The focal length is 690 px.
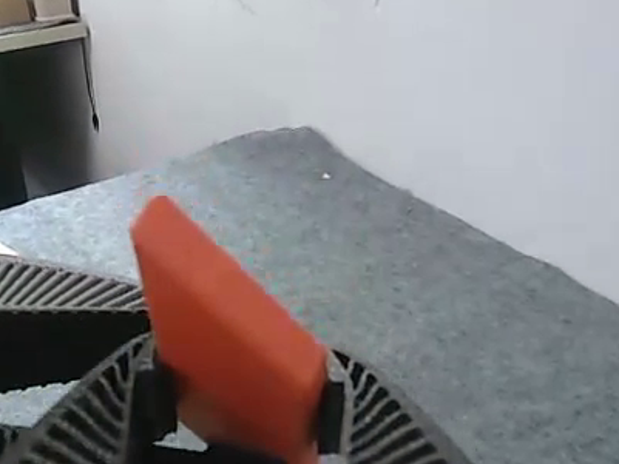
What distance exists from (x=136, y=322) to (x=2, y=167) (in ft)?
5.93

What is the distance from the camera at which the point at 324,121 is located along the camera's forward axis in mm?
850

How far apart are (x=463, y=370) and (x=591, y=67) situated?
268 millimetres

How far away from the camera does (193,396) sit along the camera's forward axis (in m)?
0.11

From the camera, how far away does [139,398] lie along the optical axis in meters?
0.10

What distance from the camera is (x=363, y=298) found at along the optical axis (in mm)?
518

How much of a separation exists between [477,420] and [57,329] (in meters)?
0.34

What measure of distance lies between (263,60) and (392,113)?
0.836 feet

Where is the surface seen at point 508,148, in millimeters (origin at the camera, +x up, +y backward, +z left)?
(76, -638, -180)

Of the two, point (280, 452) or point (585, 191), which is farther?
point (585, 191)

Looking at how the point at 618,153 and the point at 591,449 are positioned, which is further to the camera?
the point at 618,153

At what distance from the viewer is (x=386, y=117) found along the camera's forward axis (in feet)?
2.49

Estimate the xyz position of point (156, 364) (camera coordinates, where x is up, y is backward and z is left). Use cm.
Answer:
(-2.0, -10.6, 2.3)

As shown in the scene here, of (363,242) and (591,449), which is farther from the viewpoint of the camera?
(363,242)

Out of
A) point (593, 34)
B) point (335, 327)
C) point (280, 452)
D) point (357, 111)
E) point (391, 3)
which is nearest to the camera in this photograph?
point (280, 452)

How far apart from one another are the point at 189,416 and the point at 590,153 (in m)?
0.53

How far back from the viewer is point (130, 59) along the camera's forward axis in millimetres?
1279

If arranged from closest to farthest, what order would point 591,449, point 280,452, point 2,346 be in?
point 280,452
point 2,346
point 591,449

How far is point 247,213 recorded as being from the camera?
1.985 feet

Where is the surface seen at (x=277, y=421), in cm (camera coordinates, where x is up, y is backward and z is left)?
(-2.9, -10.7, 0.5)

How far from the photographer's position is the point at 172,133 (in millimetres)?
1220

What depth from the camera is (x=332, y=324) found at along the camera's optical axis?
495mm

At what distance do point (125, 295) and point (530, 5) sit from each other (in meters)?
0.53
